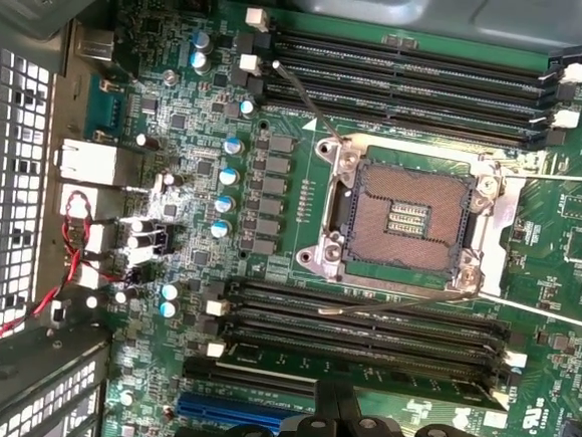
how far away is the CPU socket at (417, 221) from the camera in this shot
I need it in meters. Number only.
0.201

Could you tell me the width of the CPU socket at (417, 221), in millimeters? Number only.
86

